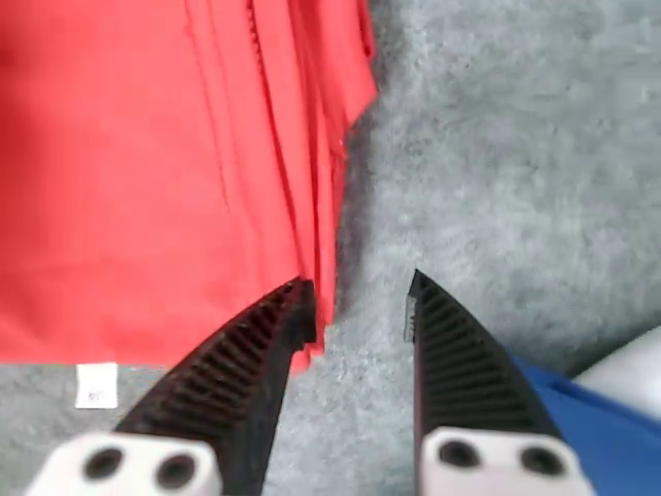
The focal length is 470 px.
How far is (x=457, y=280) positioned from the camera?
0.561 feet

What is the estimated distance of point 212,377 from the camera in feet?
0.31

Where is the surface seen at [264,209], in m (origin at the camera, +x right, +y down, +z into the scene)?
(-0.020, -0.011, 0.157)

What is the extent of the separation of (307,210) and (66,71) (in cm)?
8.9

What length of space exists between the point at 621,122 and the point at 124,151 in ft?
0.53

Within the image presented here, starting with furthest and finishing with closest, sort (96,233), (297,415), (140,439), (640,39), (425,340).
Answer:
1. (297,415)
2. (96,233)
3. (640,39)
4. (425,340)
5. (140,439)

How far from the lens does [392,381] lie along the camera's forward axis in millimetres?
189

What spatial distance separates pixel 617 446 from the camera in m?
0.17

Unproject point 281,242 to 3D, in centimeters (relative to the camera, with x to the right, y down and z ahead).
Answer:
(-1.5, 0.0, 15.9)

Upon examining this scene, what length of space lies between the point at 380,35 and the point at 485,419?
0.11 metres

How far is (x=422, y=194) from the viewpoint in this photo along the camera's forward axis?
6.28 inches

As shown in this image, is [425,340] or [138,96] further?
[138,96]

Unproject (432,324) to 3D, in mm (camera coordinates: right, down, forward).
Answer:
(25, 20, 111)

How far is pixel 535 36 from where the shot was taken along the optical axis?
14.0cm

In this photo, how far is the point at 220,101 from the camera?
147mm

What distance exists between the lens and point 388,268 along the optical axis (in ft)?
0.56

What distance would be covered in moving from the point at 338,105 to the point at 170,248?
0.08 m

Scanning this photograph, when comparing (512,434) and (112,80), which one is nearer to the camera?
(512,434)

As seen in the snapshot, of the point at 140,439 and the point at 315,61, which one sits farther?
the point at 315,61

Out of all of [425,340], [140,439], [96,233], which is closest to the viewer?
[140,439]

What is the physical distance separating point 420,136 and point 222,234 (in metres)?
0.08

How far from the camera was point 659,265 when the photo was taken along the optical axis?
6.48 inches
